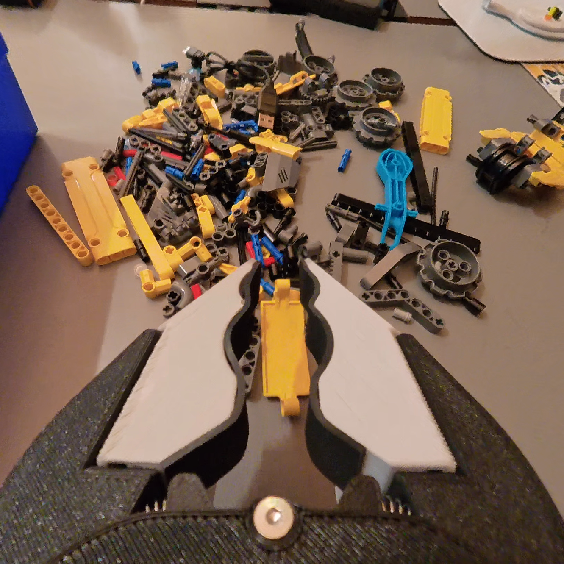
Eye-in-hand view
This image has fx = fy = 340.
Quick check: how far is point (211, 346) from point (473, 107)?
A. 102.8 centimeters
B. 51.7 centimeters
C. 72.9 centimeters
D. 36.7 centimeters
D
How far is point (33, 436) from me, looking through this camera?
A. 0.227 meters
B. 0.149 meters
B
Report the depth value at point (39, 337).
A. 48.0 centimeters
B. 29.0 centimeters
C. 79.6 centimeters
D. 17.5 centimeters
D
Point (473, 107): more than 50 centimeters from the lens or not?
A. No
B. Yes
A
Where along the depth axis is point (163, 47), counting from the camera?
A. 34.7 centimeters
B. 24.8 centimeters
A
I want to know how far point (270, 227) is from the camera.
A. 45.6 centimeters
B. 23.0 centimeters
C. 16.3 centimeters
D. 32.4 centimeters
B
